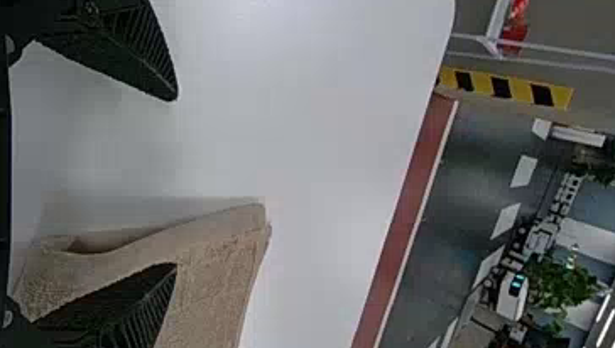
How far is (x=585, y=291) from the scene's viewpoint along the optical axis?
736.8 cm

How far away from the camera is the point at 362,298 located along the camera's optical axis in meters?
0.503

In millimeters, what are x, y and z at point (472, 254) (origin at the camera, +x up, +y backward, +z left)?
(-1167, -5214, -2395)

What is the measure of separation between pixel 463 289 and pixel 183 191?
606.2 centimetres

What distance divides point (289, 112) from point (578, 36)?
6.110 feet

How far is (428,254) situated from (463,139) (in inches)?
46.96

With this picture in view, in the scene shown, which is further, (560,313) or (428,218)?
(560,313)

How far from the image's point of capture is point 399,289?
3340mm

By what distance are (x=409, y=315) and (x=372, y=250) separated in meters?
3.751

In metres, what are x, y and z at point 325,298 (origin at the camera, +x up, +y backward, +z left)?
(-0.146, -0.426, -0.021)

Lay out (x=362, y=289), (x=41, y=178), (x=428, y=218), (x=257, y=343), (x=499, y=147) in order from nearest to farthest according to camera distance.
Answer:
(x=41, y=178), (x=257, y=343), (x=362, y=289), (x=428, y=218), (x=499, y=147)

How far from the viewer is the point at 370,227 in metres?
0.455

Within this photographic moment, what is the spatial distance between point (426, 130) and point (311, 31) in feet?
8.326

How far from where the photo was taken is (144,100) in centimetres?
20.6

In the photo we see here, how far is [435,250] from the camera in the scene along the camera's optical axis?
12.471 ft

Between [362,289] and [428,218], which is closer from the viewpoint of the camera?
[362,289]

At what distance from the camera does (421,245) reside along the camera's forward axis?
341.5cm

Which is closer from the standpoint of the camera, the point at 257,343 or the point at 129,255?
the point at 129,255

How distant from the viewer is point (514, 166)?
5522mm

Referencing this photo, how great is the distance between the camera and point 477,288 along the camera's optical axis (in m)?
6.300

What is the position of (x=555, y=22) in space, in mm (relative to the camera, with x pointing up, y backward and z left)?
(693, -1639, -1133)

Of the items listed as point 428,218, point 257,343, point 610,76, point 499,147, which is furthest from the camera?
point 499,147

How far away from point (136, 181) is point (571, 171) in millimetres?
13797
